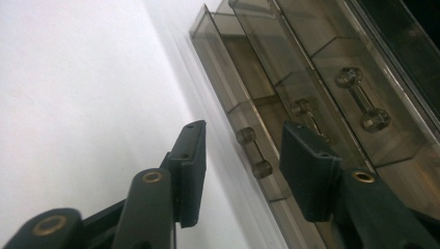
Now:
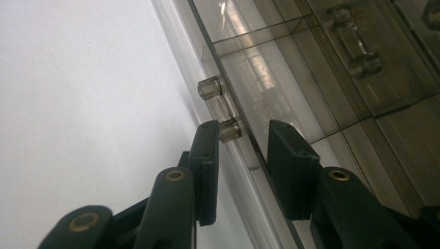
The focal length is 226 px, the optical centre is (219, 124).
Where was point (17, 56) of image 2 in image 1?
out of view
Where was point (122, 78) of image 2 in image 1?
[109, 131]
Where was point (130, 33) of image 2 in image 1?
[119, 88]
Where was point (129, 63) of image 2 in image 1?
[116, 117]
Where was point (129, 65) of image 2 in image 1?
[116, 119]
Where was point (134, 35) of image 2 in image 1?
[123, 90]
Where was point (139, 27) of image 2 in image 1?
[128, 83]
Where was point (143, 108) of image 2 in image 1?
[130, 164]
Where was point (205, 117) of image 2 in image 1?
hidden
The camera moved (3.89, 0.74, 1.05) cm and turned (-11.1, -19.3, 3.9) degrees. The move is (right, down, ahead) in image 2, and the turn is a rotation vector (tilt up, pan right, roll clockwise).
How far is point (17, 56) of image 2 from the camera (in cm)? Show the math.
Same point in image 1: out of view, so can't triangulate
Estimated depth ~ 12.3 cm
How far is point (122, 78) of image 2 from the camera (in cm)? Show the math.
Same point in image 1: (109, 131)
Lens distortion: small
Without the rotation = (109, 131) rotated by (11.1, 19.3, -3.9) degrees = (191, 92)
Parallax in x = 191 - 122 = 69 px
Pixels from centre = 191 - 219 = -28 px
Depth = (focal length * move right - pixels from centre * move ahead) / parallax = (226 * 3.89 - (-28) * 1.05) / 69 = (879.14 - (-29.4)) / 69 = 908.54 / 69 = 13.2 cm
